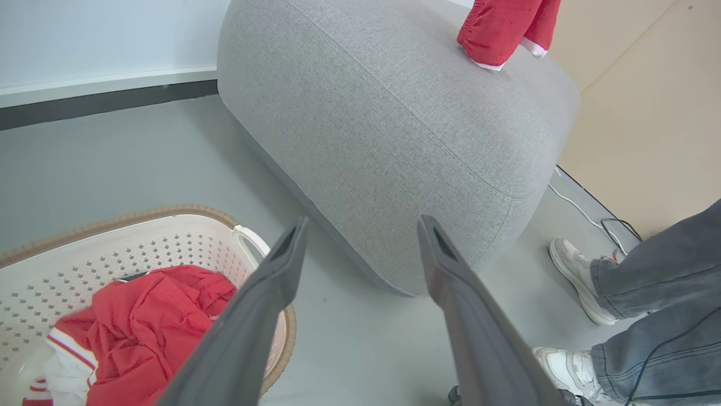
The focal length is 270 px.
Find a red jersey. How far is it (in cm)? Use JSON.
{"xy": [498, 28], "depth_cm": 36.3}
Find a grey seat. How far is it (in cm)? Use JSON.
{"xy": [395, 140], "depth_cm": 32.5}
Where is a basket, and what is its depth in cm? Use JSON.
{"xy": [112, 248], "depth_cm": 28.8}
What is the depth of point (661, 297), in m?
0.594
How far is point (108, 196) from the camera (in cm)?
41.6
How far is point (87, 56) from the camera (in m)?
0.411
